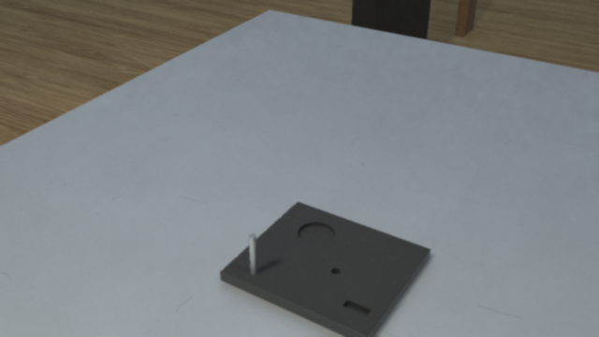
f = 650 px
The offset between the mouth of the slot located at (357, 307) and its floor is 5 mm.
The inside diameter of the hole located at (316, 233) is 29 mm.
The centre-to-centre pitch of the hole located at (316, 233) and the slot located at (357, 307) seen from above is 85 mm.
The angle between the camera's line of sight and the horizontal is 32°.
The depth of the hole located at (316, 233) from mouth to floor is 4 mm.
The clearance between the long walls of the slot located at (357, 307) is 7 mm.
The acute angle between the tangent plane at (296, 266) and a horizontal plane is 0°.
